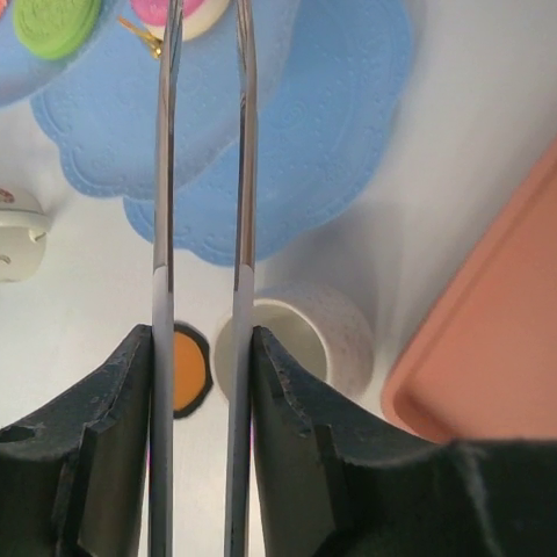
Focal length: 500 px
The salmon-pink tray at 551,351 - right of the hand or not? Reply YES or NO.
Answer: YES
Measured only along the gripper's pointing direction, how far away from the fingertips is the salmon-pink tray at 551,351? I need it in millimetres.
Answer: 61 mm
